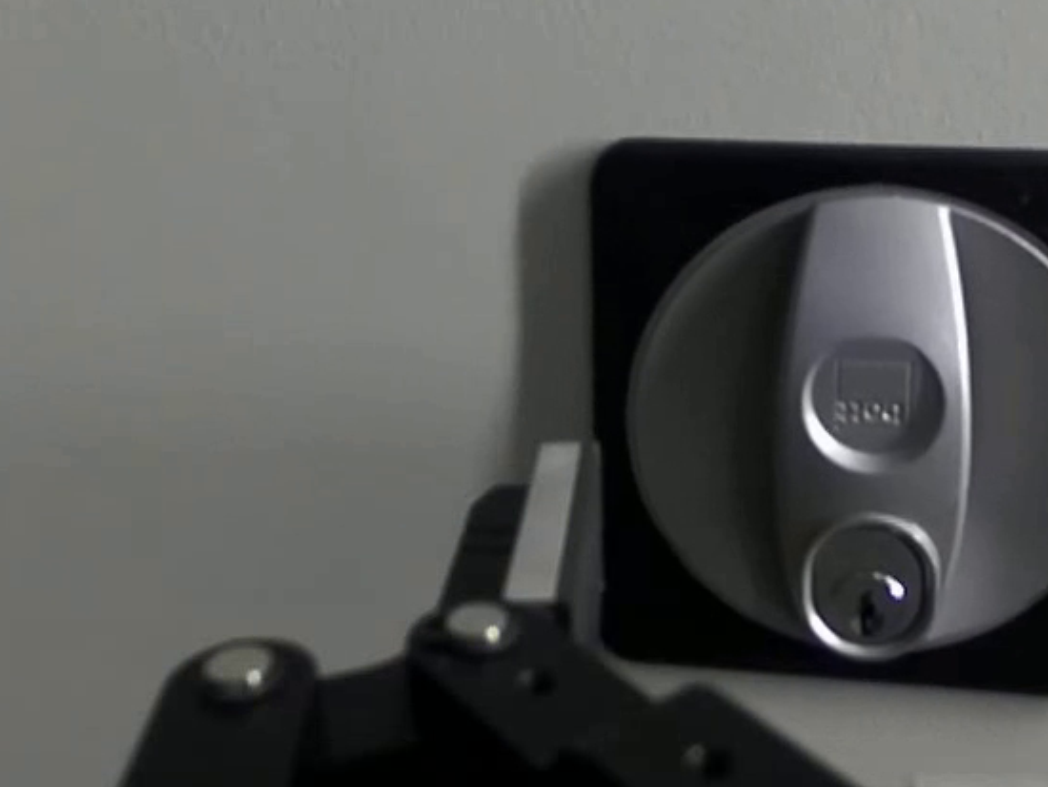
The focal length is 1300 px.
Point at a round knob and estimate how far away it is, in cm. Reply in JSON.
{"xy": [881, 408], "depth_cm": 19.7}
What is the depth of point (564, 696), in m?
0.104
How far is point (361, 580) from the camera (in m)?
0.232
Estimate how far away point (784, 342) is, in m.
0.199
